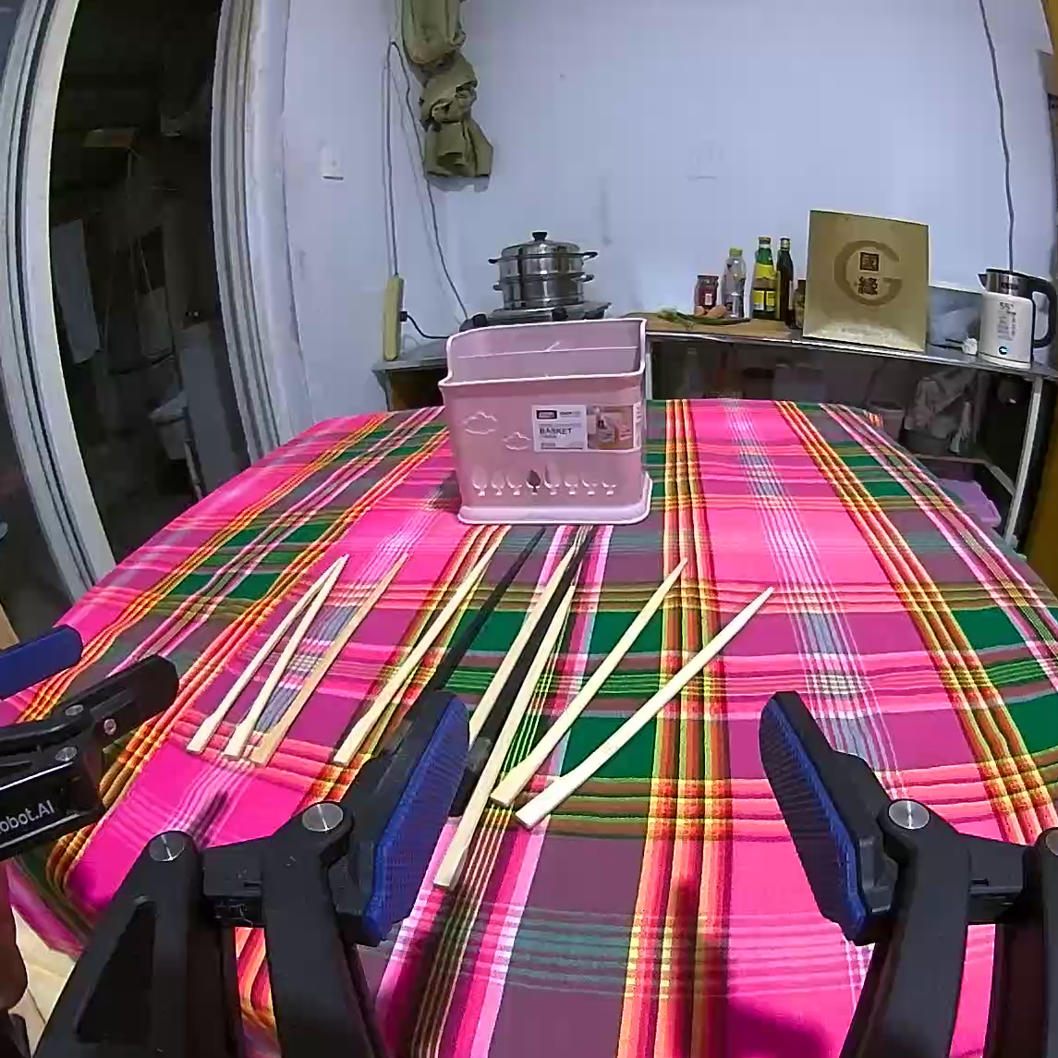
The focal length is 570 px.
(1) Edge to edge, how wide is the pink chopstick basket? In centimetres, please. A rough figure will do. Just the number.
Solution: 14
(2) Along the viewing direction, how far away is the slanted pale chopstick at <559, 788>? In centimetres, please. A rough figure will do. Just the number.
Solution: 21
